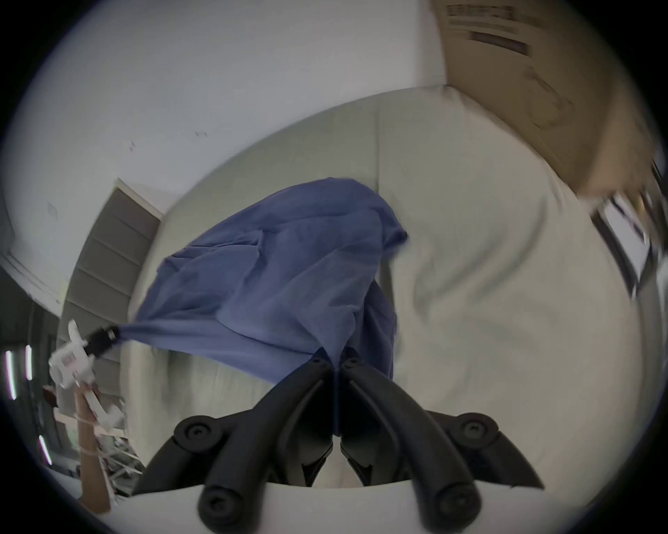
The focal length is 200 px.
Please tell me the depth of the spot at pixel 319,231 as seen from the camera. It's roughly 232 millimeters from the lens.
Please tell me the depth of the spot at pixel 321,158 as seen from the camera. It's roughly 372 millimeters from the lens.
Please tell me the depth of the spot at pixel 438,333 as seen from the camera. It's roughly 168 millimeters from the lens.
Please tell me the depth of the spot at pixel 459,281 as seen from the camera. It's roughly 181 millimeters from the lens.
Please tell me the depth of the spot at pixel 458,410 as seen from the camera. It's roughly 127 millimeters from the lens.
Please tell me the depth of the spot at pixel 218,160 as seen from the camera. It's roughly 667 millimeters from the lens.
